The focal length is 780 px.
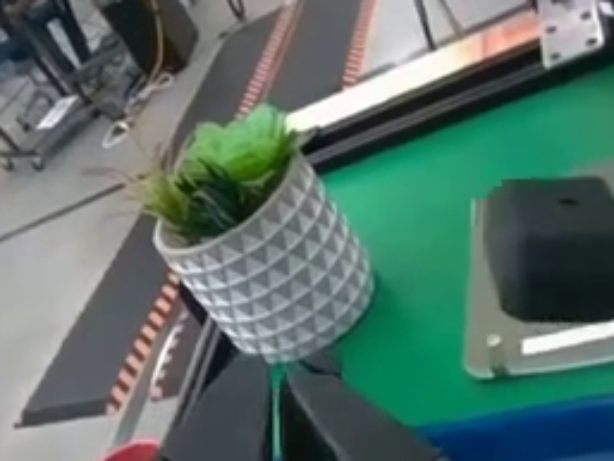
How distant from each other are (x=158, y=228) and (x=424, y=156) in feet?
0.882

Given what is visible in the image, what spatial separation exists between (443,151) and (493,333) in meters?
0.252

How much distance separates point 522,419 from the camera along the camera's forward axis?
424mm

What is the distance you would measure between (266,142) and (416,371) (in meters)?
0.189

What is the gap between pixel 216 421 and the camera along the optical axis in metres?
0.081

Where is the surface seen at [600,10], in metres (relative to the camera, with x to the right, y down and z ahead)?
(0.242, -0.184, 0.690)

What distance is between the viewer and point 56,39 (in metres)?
4.817

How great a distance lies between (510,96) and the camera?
71.7cm

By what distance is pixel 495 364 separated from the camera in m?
0.487

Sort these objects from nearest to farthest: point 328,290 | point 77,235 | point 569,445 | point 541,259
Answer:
point 541,259, point 569,445, point 328,290, point 77,235

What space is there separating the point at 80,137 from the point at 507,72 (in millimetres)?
4373

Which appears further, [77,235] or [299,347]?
[77,235]

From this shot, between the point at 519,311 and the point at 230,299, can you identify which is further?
the point at 230,299

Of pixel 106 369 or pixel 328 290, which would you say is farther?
pixel 106 369

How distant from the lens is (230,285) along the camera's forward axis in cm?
56.0

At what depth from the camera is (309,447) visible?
0.082m

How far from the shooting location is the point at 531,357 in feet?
1.579

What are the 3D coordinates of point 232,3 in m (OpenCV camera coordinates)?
(-0.486, -1.440, 4.941)

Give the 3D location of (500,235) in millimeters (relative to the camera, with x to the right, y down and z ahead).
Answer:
(65, 2, 277)

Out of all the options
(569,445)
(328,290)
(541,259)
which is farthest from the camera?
(328,290)

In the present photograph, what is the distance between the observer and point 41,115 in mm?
4922

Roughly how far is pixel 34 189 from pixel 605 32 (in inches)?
166.04

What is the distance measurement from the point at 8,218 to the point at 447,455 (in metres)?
4.266
